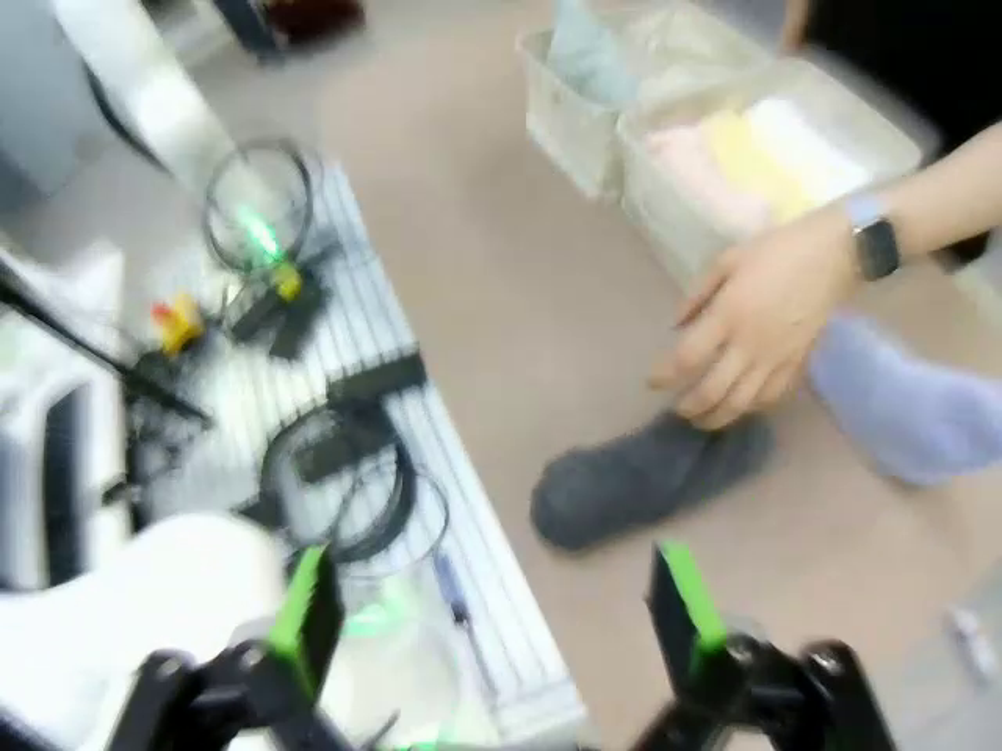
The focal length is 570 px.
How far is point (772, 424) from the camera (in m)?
0.495
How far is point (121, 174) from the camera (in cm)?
285.2
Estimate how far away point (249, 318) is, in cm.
85.8
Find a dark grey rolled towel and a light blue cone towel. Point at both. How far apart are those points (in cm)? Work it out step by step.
Dark grey rolled towel: pixel (652, 476), depth ≈ 43.0 cm
Light blue cone towel: pixel (908, 416), depth ≈ 36.7 cm
Offset in the image plane ≈ 20.9 cm
Depth offset = 43.0 − 36.7 = 6.3 cm
Distance = √(offset in the image plane² + depth offset²) = √(20.9² + 6.3²) = 21.8 cm
